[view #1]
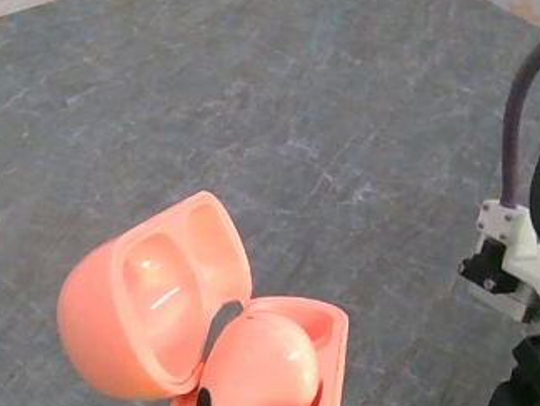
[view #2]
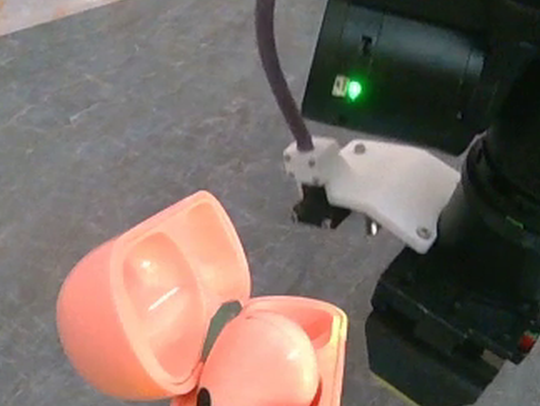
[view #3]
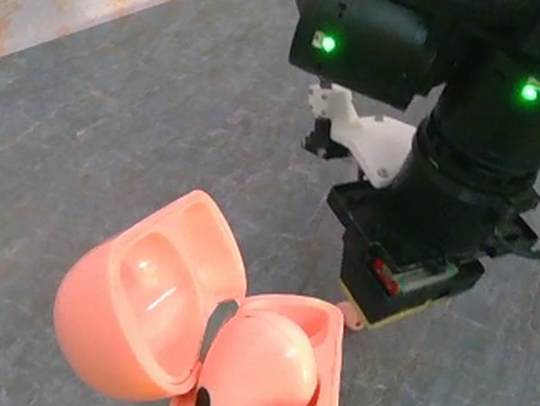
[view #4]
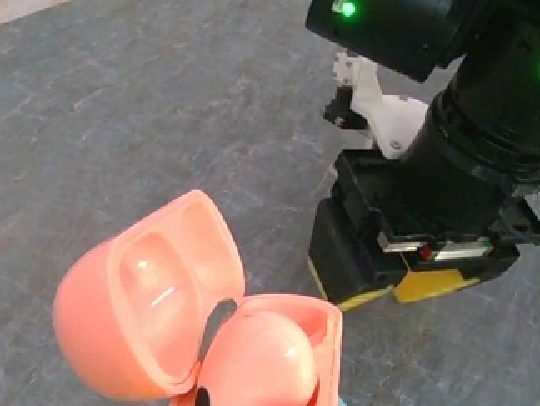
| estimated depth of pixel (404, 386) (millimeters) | 380 |
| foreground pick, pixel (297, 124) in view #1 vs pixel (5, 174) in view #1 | pixel (5, 174) in view #1 |
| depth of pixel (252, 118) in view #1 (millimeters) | 548 |
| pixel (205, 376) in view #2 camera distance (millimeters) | 84 |
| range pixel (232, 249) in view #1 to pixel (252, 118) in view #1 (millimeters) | 448 |
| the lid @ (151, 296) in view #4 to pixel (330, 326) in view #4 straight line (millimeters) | 27 |
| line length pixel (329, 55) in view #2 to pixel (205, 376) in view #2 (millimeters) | 148 |
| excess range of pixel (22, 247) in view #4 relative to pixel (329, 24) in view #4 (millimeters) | 149 |
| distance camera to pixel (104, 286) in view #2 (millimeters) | 78 |
